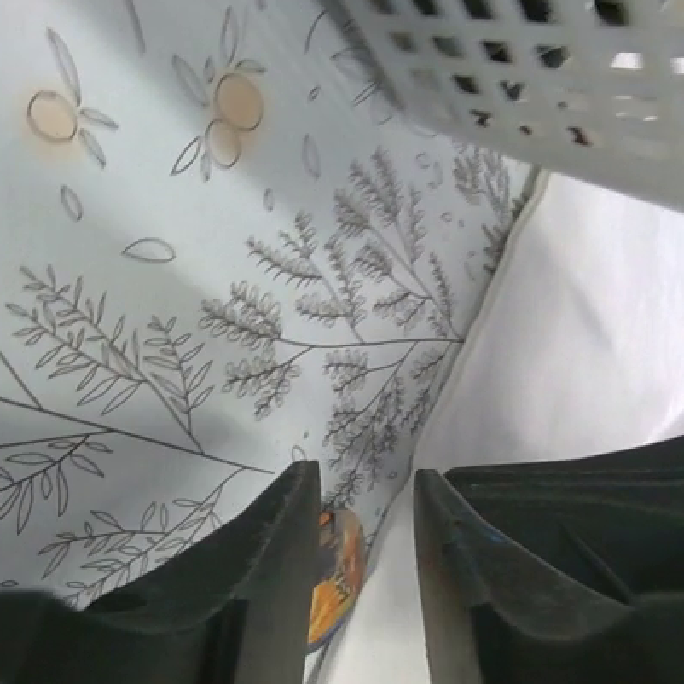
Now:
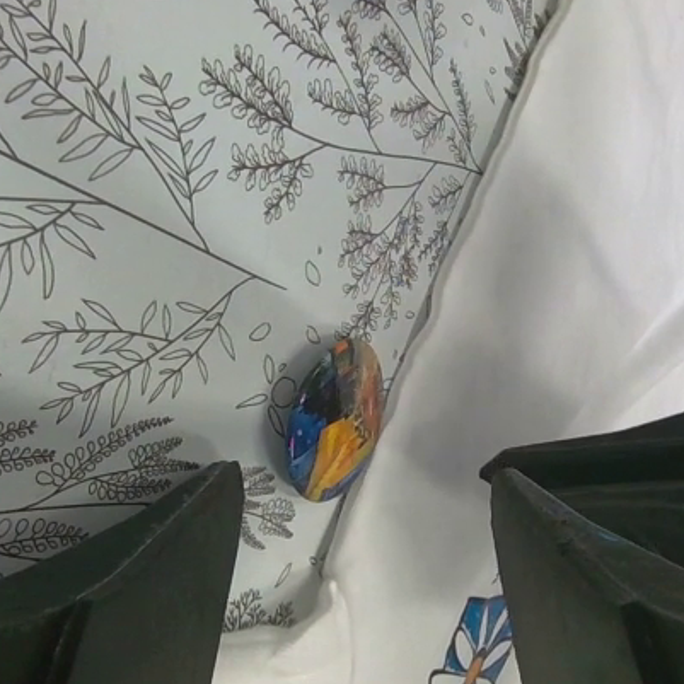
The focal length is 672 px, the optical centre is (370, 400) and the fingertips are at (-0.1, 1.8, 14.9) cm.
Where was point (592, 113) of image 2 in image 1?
[573, 268]
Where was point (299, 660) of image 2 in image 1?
out of view
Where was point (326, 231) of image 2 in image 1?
[312, 417]
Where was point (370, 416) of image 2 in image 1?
[351, 573]
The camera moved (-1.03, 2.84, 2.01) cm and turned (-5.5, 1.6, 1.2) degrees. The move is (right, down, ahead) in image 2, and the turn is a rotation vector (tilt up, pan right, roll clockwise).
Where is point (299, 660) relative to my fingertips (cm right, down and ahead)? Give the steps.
Same point in image 1: out of view, so can't triangulate
Estimated depth: about 17.7 cm
Right of the camera = (x - centre x) * depth / focal length = (299 - 370) * 17.7 / 672 = -1.9 cm
Down from the camera = (y - centre y) * depth / focal length = (660 - 400) * 17.7 / 672 = 6.8 cm
From the fingertips = (right, down, depth) - fingertips = (-1.9, 6.8, 17.7) - (-0.1, 1.8, 14.9) = (-1.8, 5.0, 2.8) cm
Would closing now pinch that exact spot? no
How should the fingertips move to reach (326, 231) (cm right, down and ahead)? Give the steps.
Same point in image 1: (312, 417)
Lens distortion: small
Without the rotation = (312, 417) rotated by (5.5, -1.6, -1.2) degrees = (293, 354)
Disparity in y = 354 - 231 = 123 px
Pixels from centre = 354 - 400 = -46 px
Depth = (focal length * move down - pixels from centre * move ahead) / disparity = (672 * 2.84 - (-46) * 2.01) / 123 = (1908.48 - (-92.46)) / 123 = 2000.94 / 123 = 16.3 cm
Right of the camera = (x - centre x) * depth / focal length = (326 - 370) * 16.3 / 672 = -1.1 cm
Down from the camera = (y - centre y) * depth / focal length = (231 - 400) * 16.3 / 672 = -4.1 cm
From the fingertips = (right, down, depth) - fingertips = (-1.1, -4.1, 16.3) - (-0.1, 1.8, 14.9) = (-1.0, -5.9, 1.4) cm
Would closing now pinch that exact spot? no
